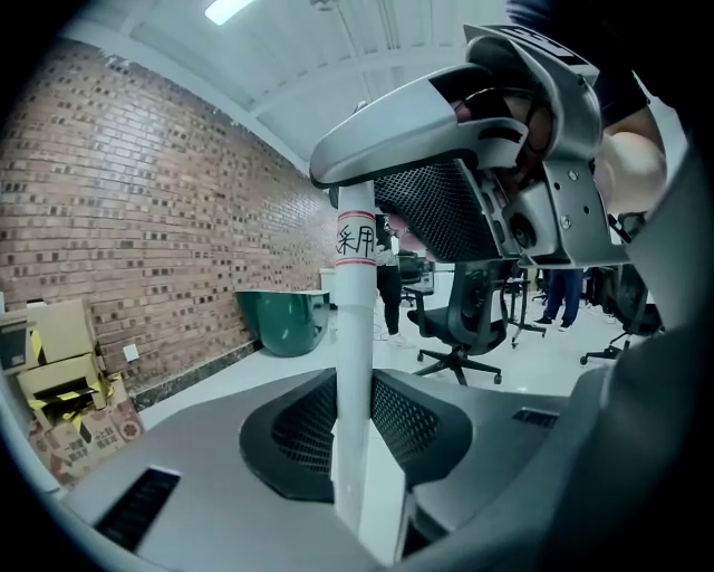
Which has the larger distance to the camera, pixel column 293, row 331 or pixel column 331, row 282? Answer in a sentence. Measured from the camera, the farther of pixel column 293, row 331 and pixel column 331, row 282 is pixel column 331, row 282.
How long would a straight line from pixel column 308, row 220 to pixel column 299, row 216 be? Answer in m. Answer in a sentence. From pixel column 308, row 220 to pixel column 299, row 216 it is 0.27 m.
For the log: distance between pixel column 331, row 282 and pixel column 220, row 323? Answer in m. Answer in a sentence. The distance separating pixel column 331, row 282 and pixel column 220, row 323 is roughly 2.02 m.
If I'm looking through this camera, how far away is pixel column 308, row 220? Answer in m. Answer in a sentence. The depth of pixel column 308, row 220 is 2.75 m.
